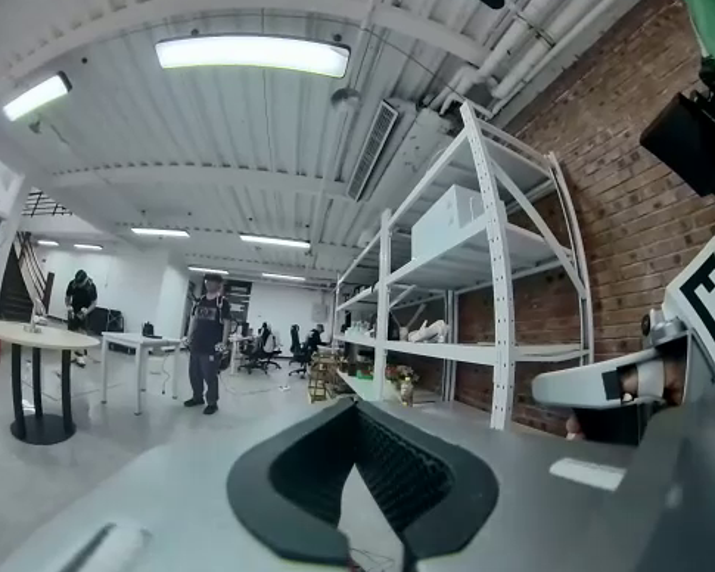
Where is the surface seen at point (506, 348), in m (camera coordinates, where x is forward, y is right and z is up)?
(0.514, 0.396, -0.164)

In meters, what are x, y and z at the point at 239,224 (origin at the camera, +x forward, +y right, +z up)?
(3.818, -2.228, 1.175)

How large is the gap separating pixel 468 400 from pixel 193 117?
11.127 feet

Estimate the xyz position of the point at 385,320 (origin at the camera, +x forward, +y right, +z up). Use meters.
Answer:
(1.446, 0.186, -0.229)

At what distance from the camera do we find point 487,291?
138.8 centimetres

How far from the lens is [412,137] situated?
1.55m

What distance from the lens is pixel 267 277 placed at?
17.598 feet

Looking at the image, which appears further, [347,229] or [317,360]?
[347,229]

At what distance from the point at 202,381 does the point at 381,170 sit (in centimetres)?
311.7

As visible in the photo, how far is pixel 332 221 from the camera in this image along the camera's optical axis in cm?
376.5

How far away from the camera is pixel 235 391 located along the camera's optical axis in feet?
9.67

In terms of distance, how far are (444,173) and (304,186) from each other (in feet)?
6.45

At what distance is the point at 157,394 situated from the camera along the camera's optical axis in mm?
2038

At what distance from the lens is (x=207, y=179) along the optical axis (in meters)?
2.23

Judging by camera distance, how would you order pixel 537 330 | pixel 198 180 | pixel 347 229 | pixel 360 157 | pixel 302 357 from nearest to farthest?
pixel 537 330, pixel 360 157, pixel 198 180, pixel 347 229, pixel 302 357

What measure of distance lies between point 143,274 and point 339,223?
196.45 inches

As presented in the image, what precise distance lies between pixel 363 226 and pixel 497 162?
3.09 meters

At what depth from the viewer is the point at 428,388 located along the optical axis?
1812 millimetres

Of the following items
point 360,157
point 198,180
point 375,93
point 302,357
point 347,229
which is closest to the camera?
point 375,93

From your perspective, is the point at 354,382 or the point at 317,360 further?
the point at 317,360

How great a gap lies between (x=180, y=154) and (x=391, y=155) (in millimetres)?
2409

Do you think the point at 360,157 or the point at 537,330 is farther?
the point at 360,157

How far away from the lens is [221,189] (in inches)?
108.29
